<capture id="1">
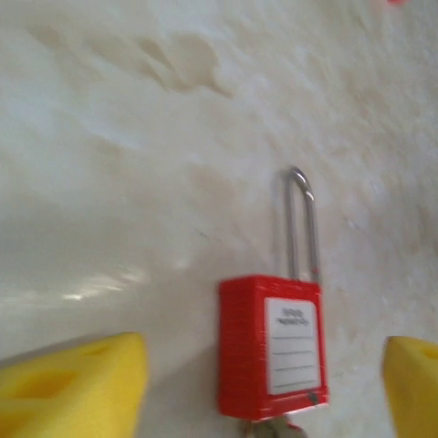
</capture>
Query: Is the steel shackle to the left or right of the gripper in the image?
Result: right
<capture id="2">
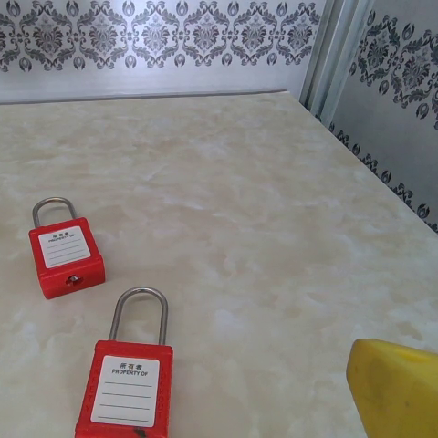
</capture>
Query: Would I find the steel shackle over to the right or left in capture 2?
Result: left
